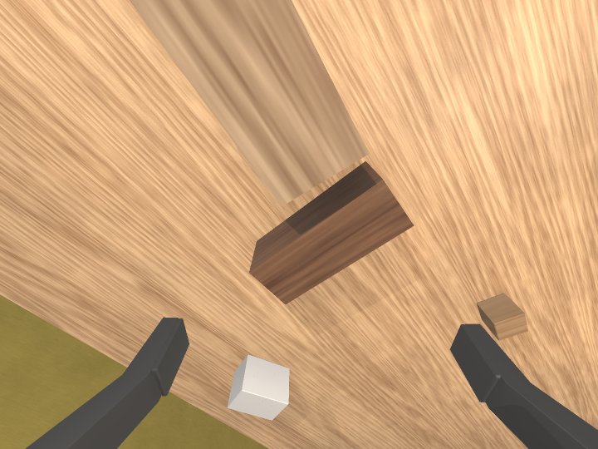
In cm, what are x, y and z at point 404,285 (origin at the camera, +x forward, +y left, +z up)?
(22.9, -9.2, -5.4)

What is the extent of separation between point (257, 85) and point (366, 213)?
87 millimetres

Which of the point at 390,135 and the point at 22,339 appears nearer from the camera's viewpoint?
the point at 390,135

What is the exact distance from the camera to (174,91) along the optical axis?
0.154 metres

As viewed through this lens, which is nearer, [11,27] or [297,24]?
[297,24]

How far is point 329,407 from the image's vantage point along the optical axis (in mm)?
319

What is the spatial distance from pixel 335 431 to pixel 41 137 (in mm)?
435

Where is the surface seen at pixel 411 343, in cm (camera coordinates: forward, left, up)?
(26.6, -11.5, -12.2)

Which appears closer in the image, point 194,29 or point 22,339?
point 194,29

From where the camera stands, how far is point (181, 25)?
9.9 centimetres

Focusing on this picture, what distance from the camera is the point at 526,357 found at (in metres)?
0.279

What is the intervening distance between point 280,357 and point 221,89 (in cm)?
25.6

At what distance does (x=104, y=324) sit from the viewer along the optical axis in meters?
0.246

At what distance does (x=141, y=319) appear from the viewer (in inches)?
9.58

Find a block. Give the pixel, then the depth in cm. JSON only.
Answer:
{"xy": [328, 234], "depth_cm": 15.7}

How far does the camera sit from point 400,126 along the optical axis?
0.166 metres

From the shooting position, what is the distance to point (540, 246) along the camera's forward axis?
0.211 meters
